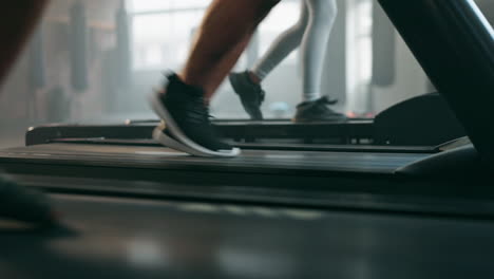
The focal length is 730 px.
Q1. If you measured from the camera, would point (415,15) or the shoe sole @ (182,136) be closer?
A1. Point (415,15), I think.

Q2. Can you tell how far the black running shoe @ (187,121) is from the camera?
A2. That's 2.09 meters.

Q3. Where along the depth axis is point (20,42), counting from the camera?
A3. Its depth is about 1.38 meters.

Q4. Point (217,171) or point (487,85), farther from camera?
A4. Farther: point (217,171)

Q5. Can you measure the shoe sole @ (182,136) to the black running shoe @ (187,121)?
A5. Around 0.05 meters, point to point.

